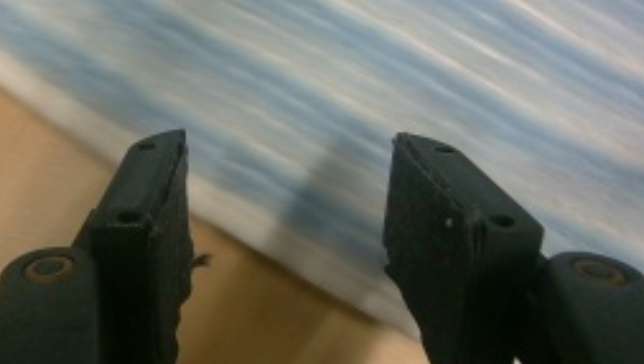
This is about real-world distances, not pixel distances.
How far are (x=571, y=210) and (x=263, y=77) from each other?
0.249 ft

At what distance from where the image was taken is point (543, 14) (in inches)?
5.31

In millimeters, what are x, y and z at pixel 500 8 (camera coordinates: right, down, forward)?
(41, -40, 134)

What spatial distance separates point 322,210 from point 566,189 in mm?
55

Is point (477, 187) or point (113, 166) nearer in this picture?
point (477, 187)

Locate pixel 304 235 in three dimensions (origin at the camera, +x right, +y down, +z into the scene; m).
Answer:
(-0.005, 0.012, 0.129)

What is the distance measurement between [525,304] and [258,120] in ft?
0.237

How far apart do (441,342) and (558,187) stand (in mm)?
65

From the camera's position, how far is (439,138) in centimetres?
13.2

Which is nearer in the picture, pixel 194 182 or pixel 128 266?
pixel 128 266

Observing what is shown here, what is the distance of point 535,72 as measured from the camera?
134 mm

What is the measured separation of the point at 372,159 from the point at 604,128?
5.3 cm

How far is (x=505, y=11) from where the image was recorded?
0.440 feet

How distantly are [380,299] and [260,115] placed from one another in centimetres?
5.0

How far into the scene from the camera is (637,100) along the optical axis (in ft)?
0.446

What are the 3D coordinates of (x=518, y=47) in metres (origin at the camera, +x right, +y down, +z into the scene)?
(0.044, -0.031, 0.134)

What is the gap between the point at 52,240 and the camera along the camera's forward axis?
12.4cm

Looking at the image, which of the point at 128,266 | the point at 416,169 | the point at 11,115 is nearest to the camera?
the point at 128,266

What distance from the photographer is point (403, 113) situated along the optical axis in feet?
0.432

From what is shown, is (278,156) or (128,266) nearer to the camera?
(128,266)

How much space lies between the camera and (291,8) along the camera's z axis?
13.0 centimetres

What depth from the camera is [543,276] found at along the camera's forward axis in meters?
0.076

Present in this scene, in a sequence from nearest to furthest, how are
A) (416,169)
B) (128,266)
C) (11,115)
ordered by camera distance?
1. (128,266)
2. (416,169)
3. (11,115)
